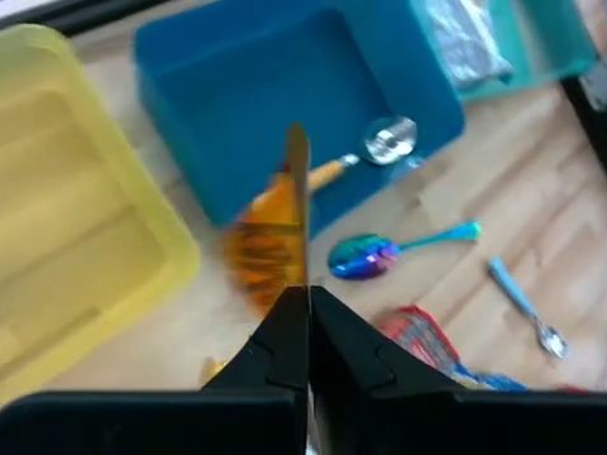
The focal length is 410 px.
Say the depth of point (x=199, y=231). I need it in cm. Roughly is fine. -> Estimated at 33 cm.
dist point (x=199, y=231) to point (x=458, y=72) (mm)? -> Roughly 315 mm in a straight line.
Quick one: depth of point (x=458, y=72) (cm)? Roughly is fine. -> The camera is 44 cm from point (x=458, y=72).
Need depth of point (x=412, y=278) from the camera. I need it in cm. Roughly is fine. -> Estimated at 43 cm.
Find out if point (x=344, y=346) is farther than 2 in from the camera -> Yes
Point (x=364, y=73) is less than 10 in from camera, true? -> No
